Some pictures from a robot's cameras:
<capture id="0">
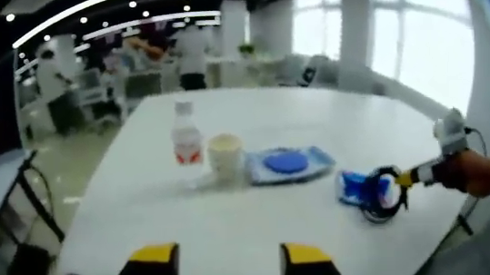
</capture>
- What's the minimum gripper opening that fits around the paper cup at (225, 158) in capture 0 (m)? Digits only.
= 0.063
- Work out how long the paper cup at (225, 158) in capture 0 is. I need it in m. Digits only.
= 0.095
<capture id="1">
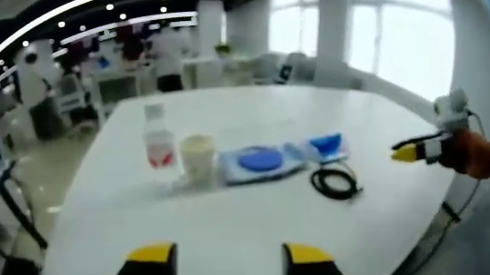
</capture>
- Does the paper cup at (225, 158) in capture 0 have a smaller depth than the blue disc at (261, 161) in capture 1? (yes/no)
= yes
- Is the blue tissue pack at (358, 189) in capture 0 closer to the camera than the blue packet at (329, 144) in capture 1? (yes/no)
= yes
